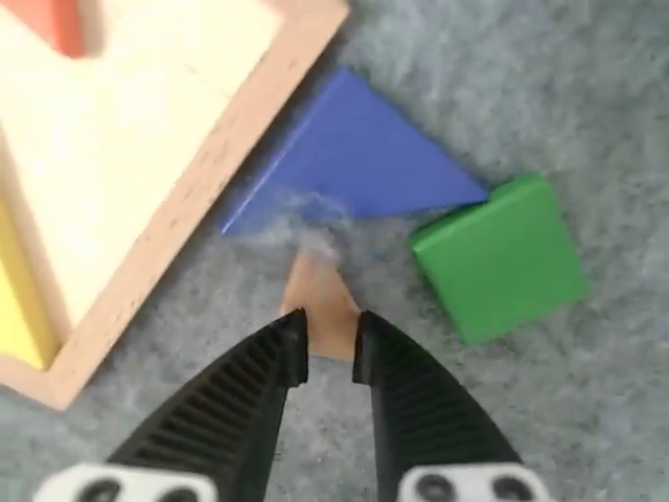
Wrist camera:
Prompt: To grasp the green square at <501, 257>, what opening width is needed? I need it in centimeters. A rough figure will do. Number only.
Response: 3

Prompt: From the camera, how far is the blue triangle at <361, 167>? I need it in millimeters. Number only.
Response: 105

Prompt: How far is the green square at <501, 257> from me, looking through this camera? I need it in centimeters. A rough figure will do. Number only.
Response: 11

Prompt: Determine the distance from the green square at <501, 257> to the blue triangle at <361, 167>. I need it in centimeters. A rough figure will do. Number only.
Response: 4

